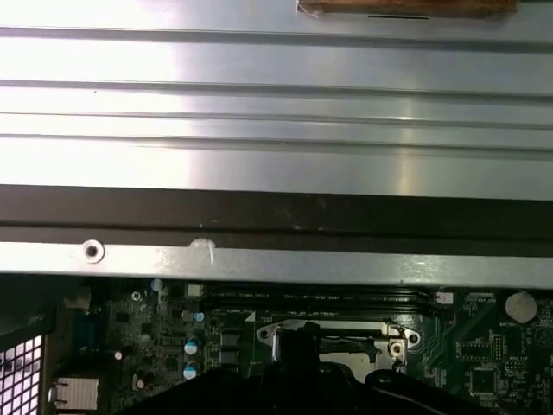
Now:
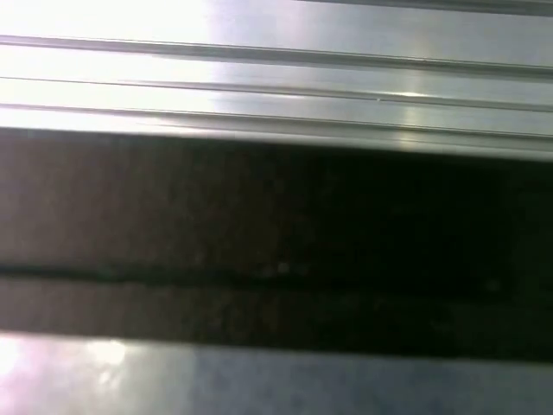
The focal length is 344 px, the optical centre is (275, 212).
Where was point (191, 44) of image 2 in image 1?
[269, 86]
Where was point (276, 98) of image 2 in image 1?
[337, 126]
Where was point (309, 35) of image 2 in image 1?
[362, 77]
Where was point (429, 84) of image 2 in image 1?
[455, 112]
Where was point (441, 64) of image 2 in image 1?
[464, 96]
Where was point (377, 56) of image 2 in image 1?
[414, 92]
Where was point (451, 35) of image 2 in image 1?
[472, 74]
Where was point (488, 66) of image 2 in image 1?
[501, 96]
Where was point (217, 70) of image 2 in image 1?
[290, 106]
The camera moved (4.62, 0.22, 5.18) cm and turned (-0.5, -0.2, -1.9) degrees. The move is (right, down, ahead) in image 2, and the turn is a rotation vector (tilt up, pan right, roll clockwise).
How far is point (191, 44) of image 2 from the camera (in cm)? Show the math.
Same point in image 1: (269, 86)
Lens distortion: small
Corrected for the turn = (269, 86) rotated by (0.5, 0.2, 1.9) degrees = (274, 82)
Parallax in x = 274 − 191 = 83 px
Pixels from centre = 274 − 275 = -1 px
Depth = (focal length × move right − pixels from centre × move ahead) / parallax = (344 × 4.62 − (-1) × 5.18) / 83 = (1589.28 − (-5.18)) / 83 = 1594.46 / 83 = 19.2 cm
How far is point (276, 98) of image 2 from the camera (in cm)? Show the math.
Same point in image 1: (337, 126)
Lens distortion: small
Corrected for the turn = (337, 126) rotated by (0.5, 0.2, 1.9) degrees = (341, 125)
Parallax in x = 341 − 276 = 65 px
Pixels from centre = 341 − 275 = 66 px
Depth = (focal length × move right − pixels from centre × move ahead) / parallax = (344 × 4.62 − 66 × 5.18) / 65 = (1589.28 − 341.88) / 65 = 1247.4 / 65 = 19.2 cm
